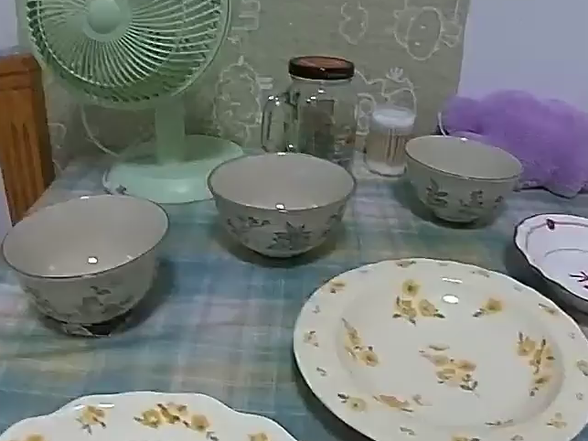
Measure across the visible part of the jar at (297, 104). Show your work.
Physical size ≈ 9.7 cm
Endpoints: (265, 100), (354, 113)
Size in pixels = √((354 − 265)² + (113 − 100)²) = 90 px
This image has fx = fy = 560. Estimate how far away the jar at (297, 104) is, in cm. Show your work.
Depth = focal length × physical size / size in pixels = 560 × 9.7 / 90 = 60.4 cm
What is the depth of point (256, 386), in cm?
36.2
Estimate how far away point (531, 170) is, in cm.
65.0
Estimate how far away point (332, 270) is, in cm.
48.4
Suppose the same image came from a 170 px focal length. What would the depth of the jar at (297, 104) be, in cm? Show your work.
Depth = focal length × physical size / size in pixels = 170 × 9.7 / 90 = 18.3 cm
